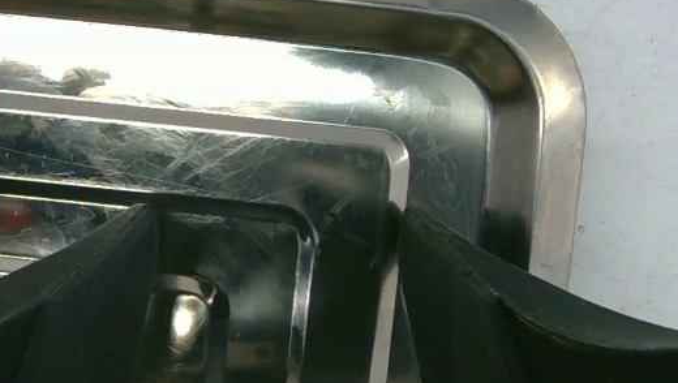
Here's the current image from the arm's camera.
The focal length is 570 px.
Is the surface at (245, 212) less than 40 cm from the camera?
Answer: yes
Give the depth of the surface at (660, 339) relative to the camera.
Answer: ~7 cm
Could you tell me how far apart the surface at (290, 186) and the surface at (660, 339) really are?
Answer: ~9 cm
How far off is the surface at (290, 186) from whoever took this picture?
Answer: ~15 cm
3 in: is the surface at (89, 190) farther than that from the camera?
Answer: yes
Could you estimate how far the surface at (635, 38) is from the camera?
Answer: ~16 cm
